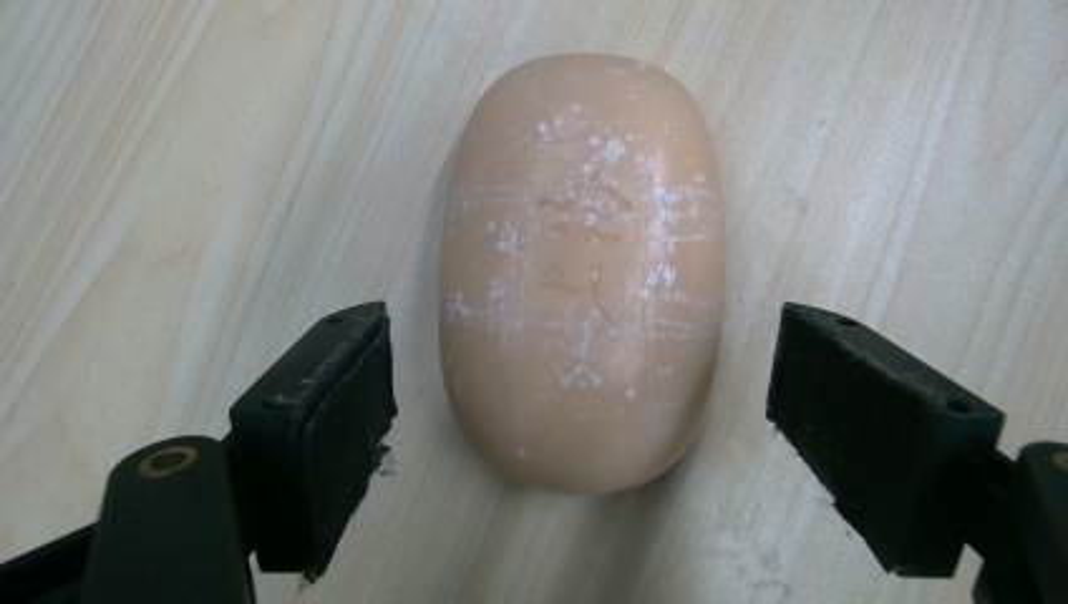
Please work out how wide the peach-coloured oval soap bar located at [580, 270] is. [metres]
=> 0.056 m
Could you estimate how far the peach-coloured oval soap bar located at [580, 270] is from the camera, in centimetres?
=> 10.3 cm
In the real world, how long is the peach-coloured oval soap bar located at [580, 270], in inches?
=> 3.5 in
